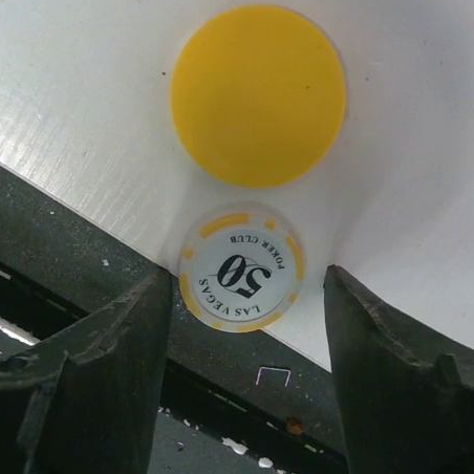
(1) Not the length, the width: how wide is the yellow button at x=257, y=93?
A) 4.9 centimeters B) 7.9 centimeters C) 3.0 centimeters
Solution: A
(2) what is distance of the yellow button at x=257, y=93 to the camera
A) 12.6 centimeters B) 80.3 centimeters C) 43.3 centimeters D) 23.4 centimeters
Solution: A
